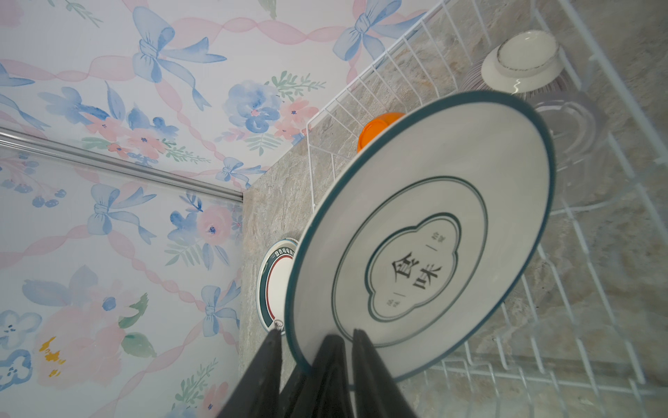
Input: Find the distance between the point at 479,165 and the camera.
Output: Estimated at 4.9 in.
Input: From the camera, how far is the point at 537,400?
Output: 9.5 in, roughly.
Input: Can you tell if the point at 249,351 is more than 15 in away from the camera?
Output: Yes
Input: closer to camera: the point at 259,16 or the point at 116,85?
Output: It's the point at 259,16.
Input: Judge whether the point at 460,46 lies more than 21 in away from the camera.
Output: No
